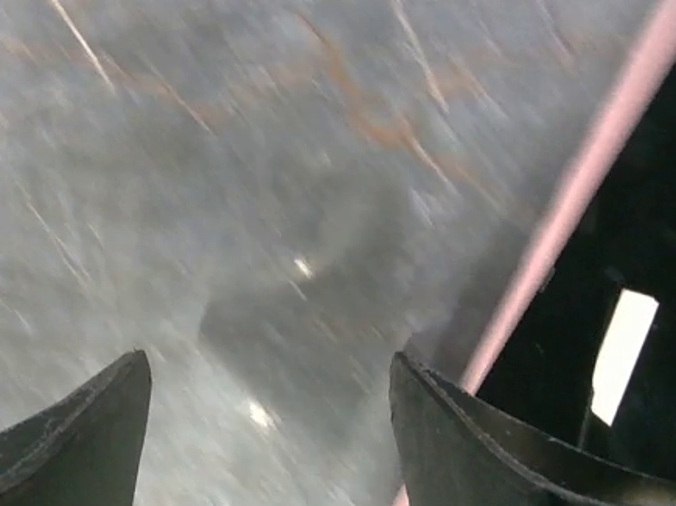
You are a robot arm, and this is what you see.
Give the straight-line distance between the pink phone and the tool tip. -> 9.5 cm
